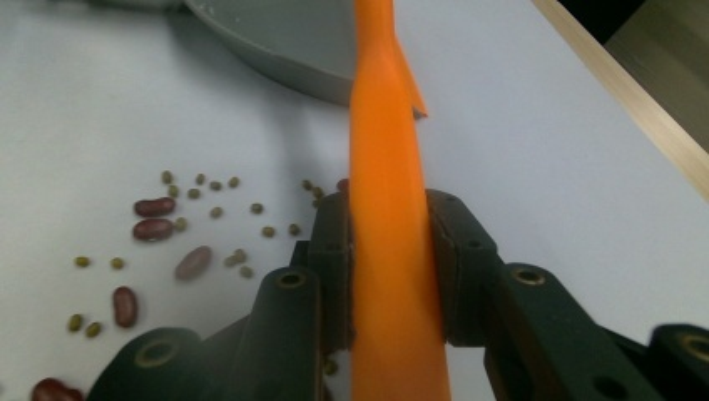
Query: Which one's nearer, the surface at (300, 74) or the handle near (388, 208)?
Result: The handle near (388, 208).
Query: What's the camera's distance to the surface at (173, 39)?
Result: Around 0.22 meters.
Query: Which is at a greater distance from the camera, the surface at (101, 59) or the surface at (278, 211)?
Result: The surface at (101, 59).
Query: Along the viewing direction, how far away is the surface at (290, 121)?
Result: Around 0.20 meters.
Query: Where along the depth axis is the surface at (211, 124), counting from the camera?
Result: Around 0.19 meters.
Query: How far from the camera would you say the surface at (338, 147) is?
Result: Around 0.20 meters.
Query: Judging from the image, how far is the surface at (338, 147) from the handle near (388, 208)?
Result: Around 0.12 meters.
